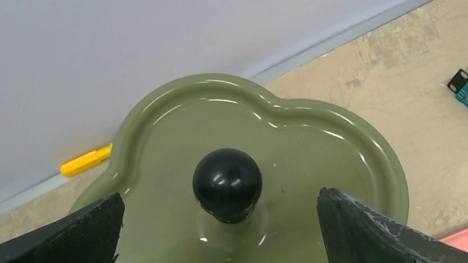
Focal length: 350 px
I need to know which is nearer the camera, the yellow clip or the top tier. top tier
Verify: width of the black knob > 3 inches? no
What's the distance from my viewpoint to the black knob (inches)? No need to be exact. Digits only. 6
